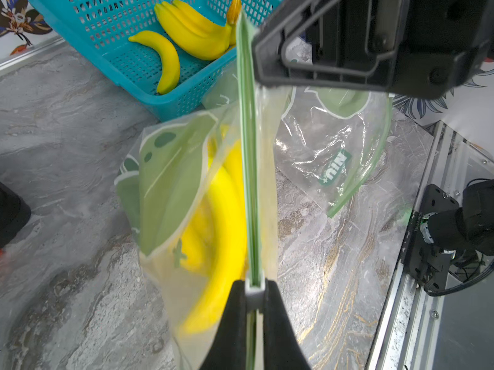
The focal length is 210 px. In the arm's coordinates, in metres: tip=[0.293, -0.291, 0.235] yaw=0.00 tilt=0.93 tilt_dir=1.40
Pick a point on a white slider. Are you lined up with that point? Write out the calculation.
White slider: pixel (254, 293)
Going straight down, the gripper lands at: (257, 293)
Gap right in the picture ≈ -0.003 m
Gap up in the picture ≈ 0.001 m
Picture right, in the arm's axes = (cos(yaw), sin(yaw)) = (cos(0.00), sin(0.00)) = (1.000, 0.000)
Picture up, in the arm's axes = (-sin(yaw), cos(yaw)) = (0.000, 1.000)
Move = gap right * picture right + gap up * picture up = -0.003 * (1.000, 0.000) + 0.001 * (0.000, 1.000) = (-0.003, 0.001) m
Target = tip + move = (0.293, -0.291) + (-0.003, 0.001) = (0.290, -0.290) m
Distance to move = sqrt((-0.003)^2 + 0.001^2) = 0.003 m
Lined up (within 0.02 m)? 0.003 < 0.02, so yes
